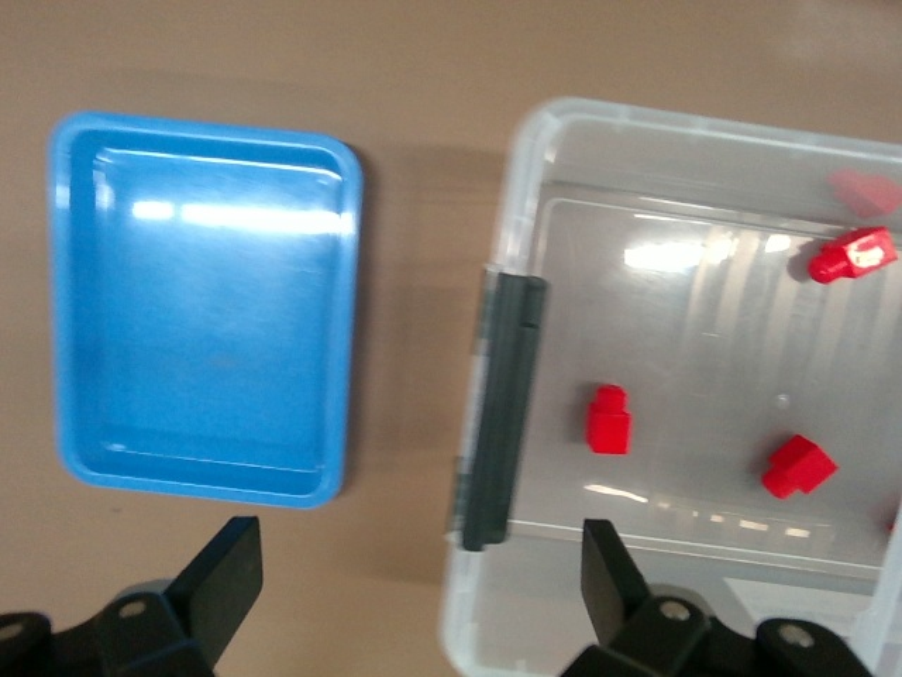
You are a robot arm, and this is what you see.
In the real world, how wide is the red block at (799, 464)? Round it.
~0.06 m.
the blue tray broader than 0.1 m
Yep.
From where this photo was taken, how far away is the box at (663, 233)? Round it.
~0.48 m.
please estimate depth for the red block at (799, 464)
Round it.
~0.49 m.
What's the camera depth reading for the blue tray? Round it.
~0.49 m.
